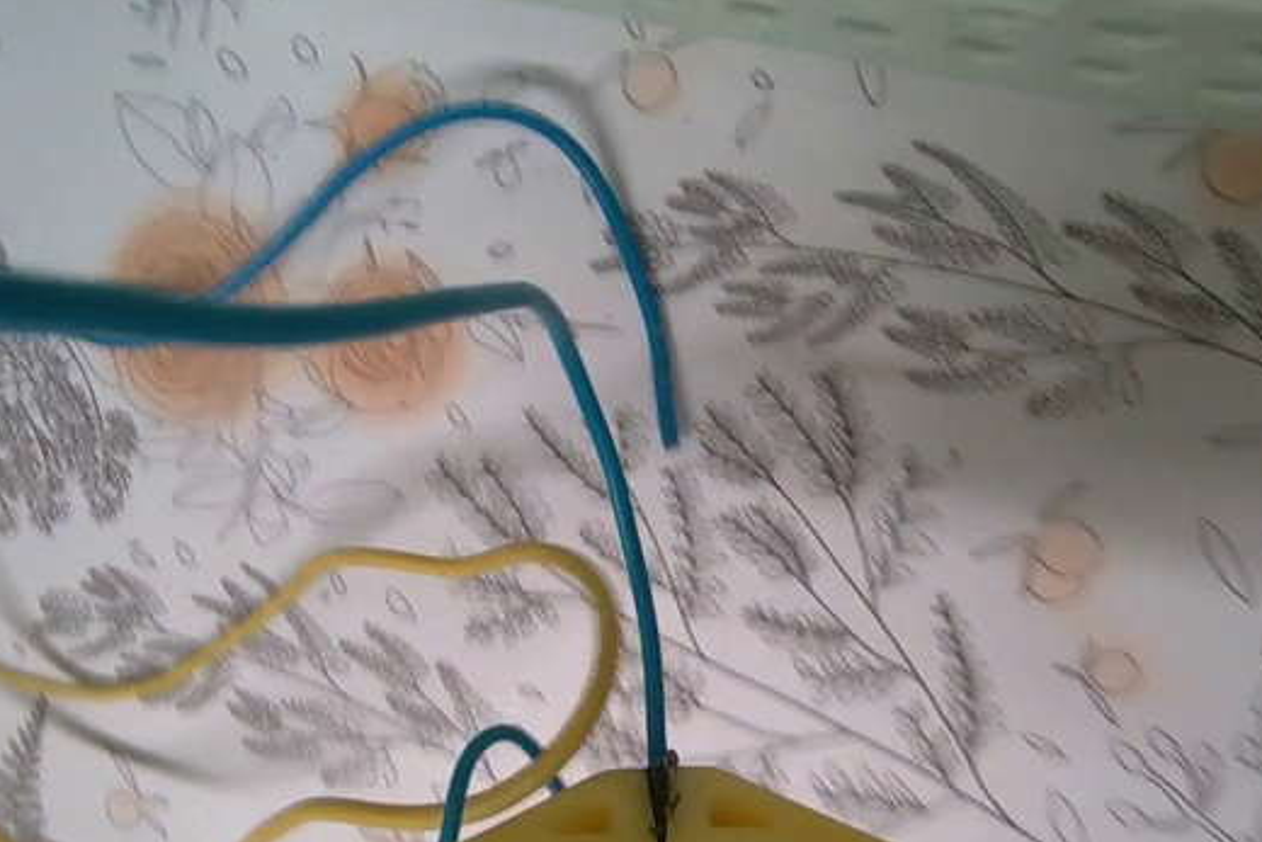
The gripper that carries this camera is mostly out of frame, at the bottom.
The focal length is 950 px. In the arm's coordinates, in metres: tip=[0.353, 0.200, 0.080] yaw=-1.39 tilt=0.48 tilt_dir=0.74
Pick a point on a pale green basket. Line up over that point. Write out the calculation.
Pale green basket: pixel (1246, 3)
Going straight down, the gripper lands at: (759, 656)
Error right in the image ≈ 0.055 m
Error up in the image ≈ 0.076 m
Image right, in the arm's axes = (cos(yaw), sin(yaw)) = (cos(-1.39), sin(-1.39)) = (0.180, -0.984)
Image up, in the arm's axes = (-sin(yaw), cos(yaw)) = (0.984, 0.180)
Move = error right * image right + error up * image up = 0.055 * (0.180, -0.984) + 0.076 * (0.984, 0.180) = (0.085, -0.040) m
New position = tip + move = (0.353, 0.200) + (0.085, -0.040) = (0.438, 0.160) m
Distance to move = sqrt(0.085^2 + (-0.040)^2) = 0.094 m
Already lined up (within 0.02 m)? 0.094 >= 0.02, so no
